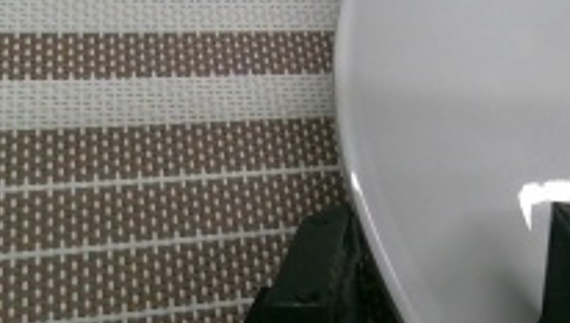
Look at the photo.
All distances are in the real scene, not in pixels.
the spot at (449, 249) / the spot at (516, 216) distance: 0.6 inches.
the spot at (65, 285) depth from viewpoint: 4.3 inches.
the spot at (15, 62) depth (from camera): 5.2 inches.
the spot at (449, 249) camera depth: 3.7 inches.
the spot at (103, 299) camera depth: 4.3 inches.
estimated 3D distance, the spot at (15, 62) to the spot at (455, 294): 3.8 inches.
